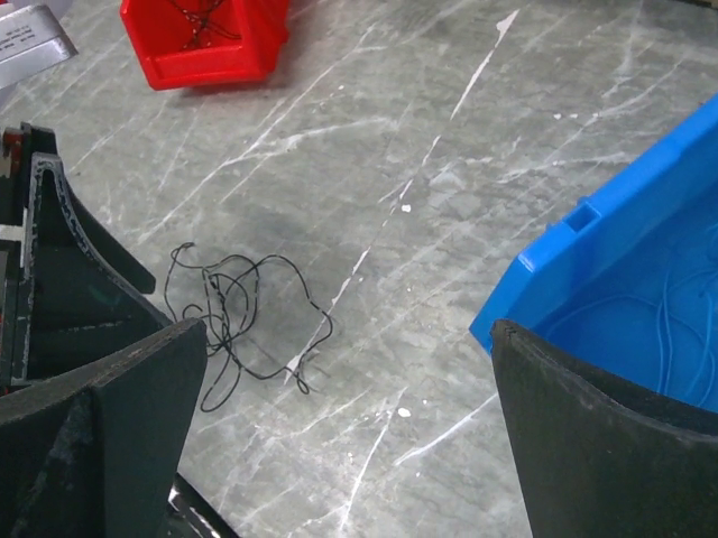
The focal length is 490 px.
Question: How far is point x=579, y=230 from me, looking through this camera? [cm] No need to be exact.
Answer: Its depth is about 20 cm.

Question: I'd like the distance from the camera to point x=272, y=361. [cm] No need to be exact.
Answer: Somewhere near 36 cm.

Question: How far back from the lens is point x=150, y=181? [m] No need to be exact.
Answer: Maybe 0.45 m.

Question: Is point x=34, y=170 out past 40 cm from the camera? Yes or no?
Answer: No.

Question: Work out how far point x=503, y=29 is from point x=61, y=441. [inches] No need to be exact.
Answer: I'd say 15 in.

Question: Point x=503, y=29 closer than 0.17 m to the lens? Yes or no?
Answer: No.

